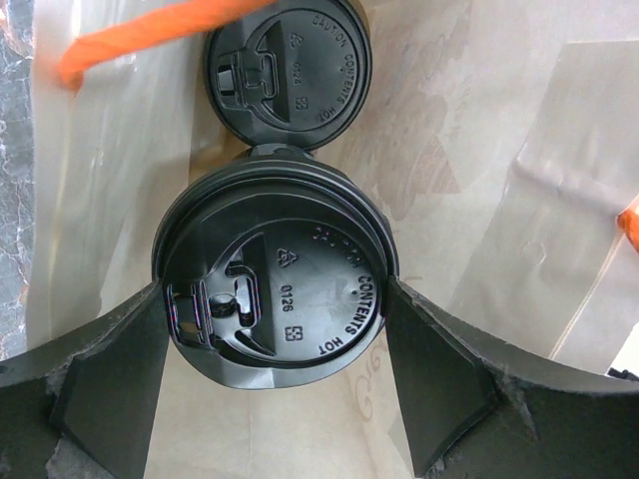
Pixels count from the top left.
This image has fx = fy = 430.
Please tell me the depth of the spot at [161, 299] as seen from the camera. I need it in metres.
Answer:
0.128 metres
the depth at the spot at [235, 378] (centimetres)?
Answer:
15.2 centimetres
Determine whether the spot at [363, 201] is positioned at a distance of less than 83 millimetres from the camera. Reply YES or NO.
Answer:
NO
